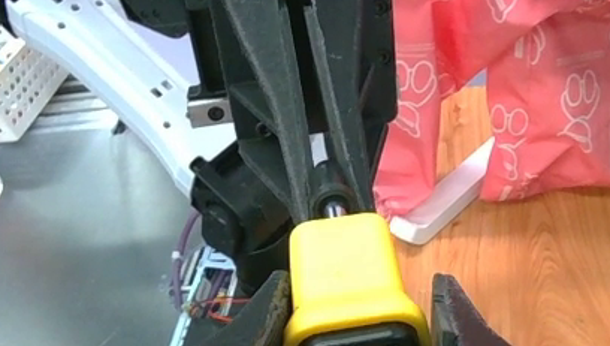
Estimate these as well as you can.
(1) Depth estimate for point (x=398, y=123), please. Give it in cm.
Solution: Depth: 51.9 cm.
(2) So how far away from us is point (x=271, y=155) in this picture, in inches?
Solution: It's roughly 8.9 in from the lens.
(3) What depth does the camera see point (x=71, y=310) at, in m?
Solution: Roughly 0.629 m.
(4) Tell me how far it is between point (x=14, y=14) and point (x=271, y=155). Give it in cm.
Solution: 36.8 cm
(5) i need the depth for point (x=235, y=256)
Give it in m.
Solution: About 0.514 m.
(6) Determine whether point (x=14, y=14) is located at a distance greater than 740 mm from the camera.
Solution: No
